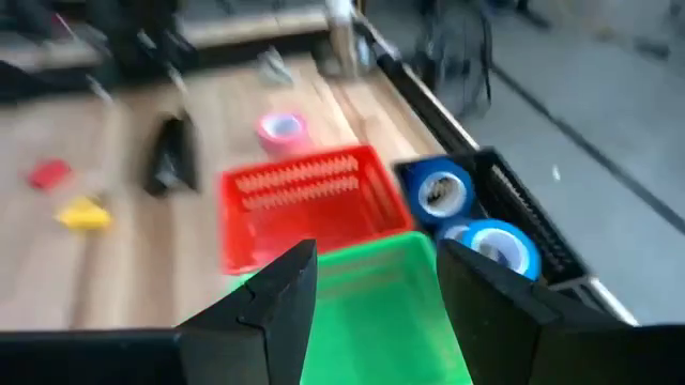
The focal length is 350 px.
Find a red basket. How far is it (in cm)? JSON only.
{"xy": [322, 197], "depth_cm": 37.8}
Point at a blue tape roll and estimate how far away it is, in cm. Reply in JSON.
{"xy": [490, 234], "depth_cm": 28.2}
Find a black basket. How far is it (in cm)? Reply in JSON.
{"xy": [505, 201], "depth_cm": 33.9}
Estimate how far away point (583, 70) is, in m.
2.29
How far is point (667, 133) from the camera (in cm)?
182.0
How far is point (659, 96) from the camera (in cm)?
206.4
